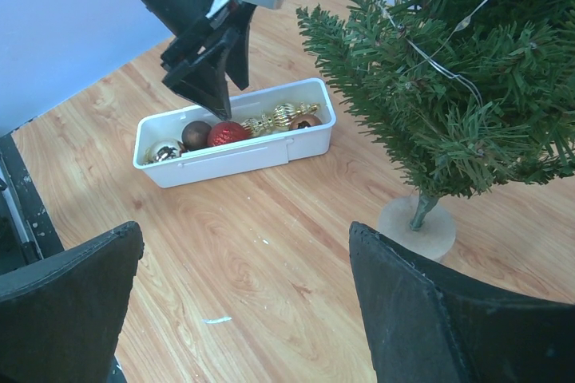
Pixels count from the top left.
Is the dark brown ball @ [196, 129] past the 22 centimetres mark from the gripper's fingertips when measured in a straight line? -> yep
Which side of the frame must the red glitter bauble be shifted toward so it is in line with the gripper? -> right
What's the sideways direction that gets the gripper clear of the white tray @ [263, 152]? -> left
